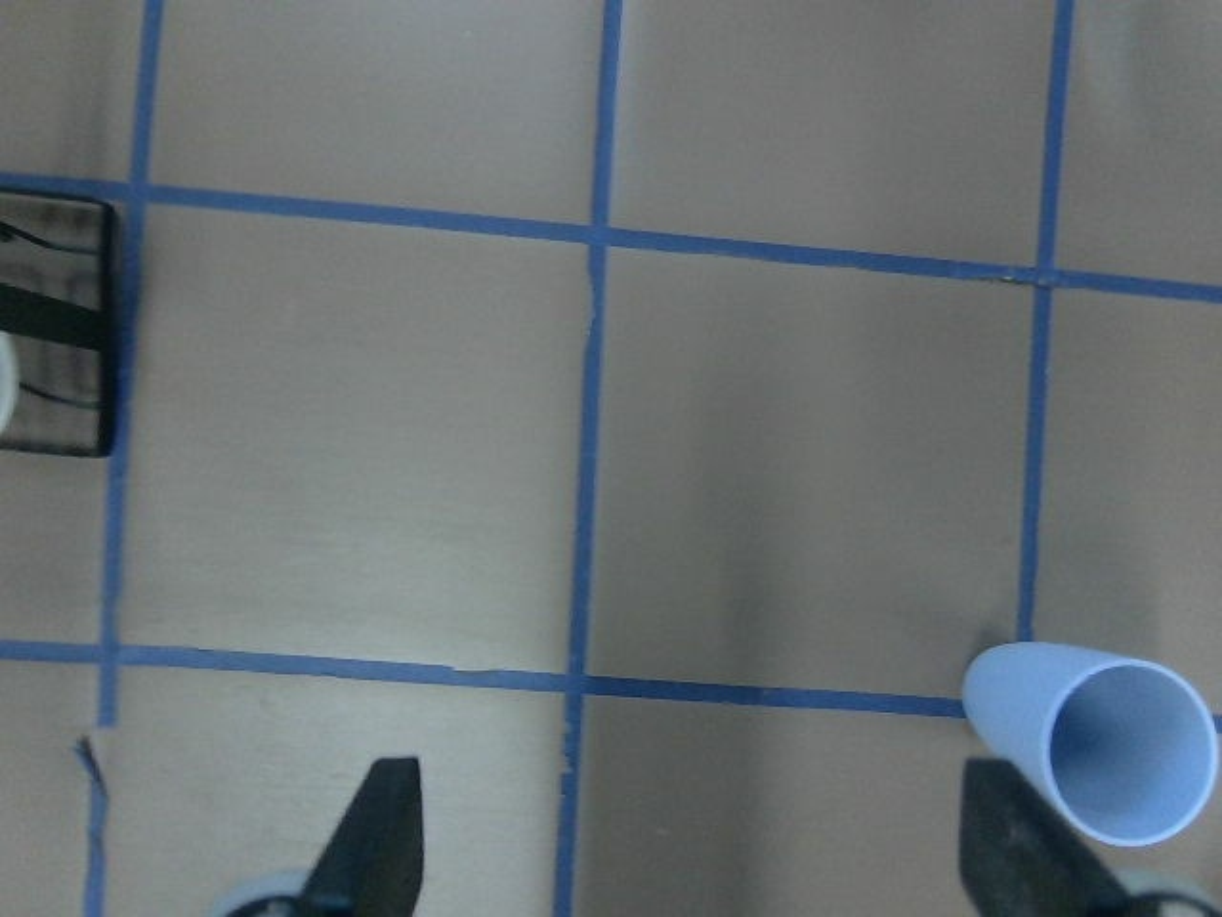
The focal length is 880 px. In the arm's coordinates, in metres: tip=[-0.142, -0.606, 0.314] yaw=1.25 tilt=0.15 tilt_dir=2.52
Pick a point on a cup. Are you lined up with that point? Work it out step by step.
Cup: pixel (1110, 734)
Where the gripper would land: (614, 587)
Offset right in the image: about 0.256 m
Offset up in the image: about -0.077 m
Image right, in the arm's axes = (cos(yaw), sin(yaw)) = (cos(1.25), sin(1.25)) = (0.315, 0.949)
Image up, in the arm's axes = (-sin(yaw), cos(yaw)) = (-0.949, 0.315)
Move = offset right * image right + offset up * image up = 0.256 * (0.315, 0.949) + (-0.077) * (-0.949, 0.315) = (0.154, 0.219) m
Target = tip + move = (-0.142, -0.606) + (0.154, 0.219) = (0.012, -0.387) m
Length of the move = sqrt(0.154^2 + 0.219^2) = 0.268 m
Lined up (within 0.02 m)? 0.268 >= 0.02, so no
